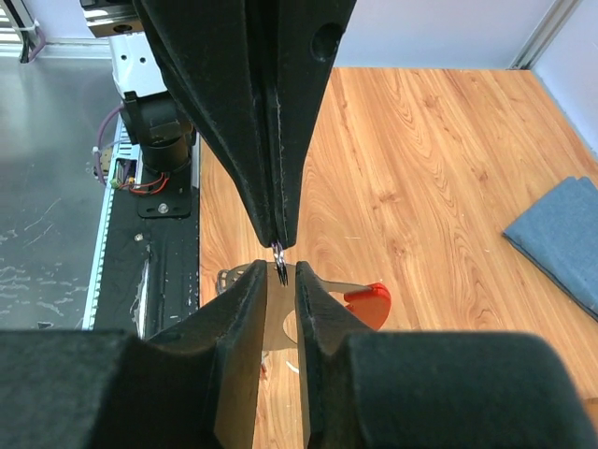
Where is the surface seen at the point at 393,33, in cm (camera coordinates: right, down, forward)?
(20.1, -38.8, 74.2)

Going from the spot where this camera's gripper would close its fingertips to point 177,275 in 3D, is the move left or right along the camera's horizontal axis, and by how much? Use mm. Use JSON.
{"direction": "left", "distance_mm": 144}

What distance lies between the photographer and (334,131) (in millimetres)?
627

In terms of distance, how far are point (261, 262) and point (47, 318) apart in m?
0.393

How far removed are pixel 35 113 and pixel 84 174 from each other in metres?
0.158

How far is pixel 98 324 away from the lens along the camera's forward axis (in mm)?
415

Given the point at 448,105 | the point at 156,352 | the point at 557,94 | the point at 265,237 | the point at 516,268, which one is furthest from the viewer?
the point at 557,94

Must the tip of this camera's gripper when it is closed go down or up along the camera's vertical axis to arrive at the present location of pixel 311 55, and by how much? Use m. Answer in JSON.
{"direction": "up", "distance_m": 0.059}

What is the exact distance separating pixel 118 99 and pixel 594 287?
2.557 feet

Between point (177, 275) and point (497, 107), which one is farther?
point (497, 107)

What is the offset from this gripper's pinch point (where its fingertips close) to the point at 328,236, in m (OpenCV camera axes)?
(0.052, 0.000, 0.366)

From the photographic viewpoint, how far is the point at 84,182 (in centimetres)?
51.6

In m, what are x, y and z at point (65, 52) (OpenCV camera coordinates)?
(-0.422, -0.309, 0.658)

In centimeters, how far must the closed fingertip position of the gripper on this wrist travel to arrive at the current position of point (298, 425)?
30.8

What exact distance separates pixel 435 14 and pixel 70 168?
722 millimetres

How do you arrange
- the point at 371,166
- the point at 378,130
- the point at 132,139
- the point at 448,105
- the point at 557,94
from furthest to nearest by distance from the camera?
1. the point at 557,94
2. the point at 448,105
3. the point at 378,130
4. the point at 371,166
5. the point at 132,139

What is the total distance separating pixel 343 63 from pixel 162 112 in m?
0.490

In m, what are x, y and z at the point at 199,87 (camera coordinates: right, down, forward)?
(-0.023, -0.031, 0.085)

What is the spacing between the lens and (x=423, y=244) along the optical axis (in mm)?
524

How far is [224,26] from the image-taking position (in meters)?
0.074

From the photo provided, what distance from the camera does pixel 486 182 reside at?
602 mm

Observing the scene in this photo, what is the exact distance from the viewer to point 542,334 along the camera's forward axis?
470mm

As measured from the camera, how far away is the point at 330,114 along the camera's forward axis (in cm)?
64.8

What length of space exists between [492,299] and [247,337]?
0.497 m

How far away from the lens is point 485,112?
2.299 ft

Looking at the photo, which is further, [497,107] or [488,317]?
[497,107]
